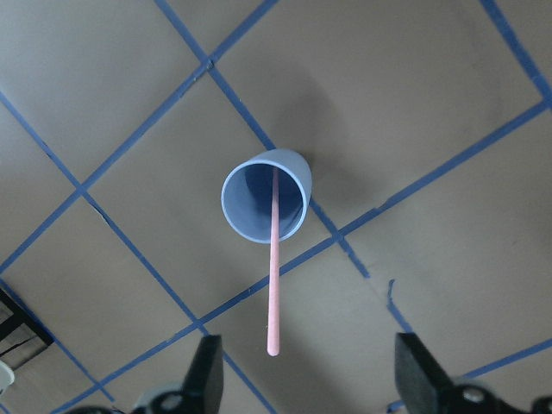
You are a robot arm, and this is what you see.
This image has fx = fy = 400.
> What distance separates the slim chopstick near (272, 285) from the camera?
33 centimetres
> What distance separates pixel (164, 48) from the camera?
43 centimetres
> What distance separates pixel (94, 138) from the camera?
49 centimetres
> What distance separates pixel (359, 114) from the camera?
41 centimetres
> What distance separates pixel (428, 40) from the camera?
37 centimetres
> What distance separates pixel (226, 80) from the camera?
43 centimetres
